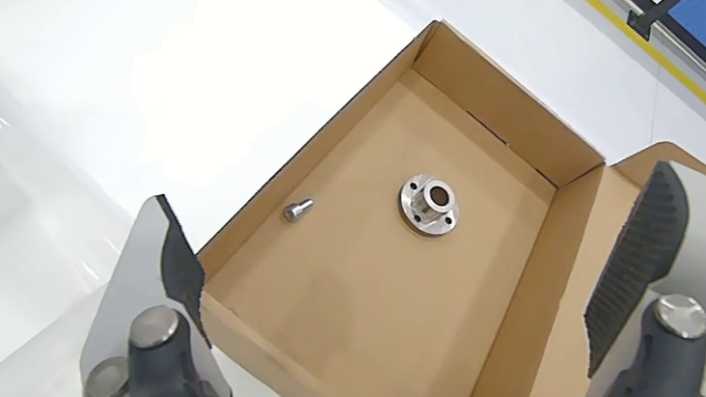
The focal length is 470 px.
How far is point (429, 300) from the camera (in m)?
0.35
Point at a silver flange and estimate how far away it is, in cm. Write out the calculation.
Position in the image: (429, 206)
Endpoints: (418, 173), (438, 235)
Apparent size = sqrt((438 - 418)**2 + (235 - 173)**2) = 65 px
Real size ~ 5.3 cm
Distance = focal length * real size / apparent size = 470 * 5.3 / 65 = 38.3 cm
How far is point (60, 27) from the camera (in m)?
0.33
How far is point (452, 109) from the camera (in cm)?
45.1
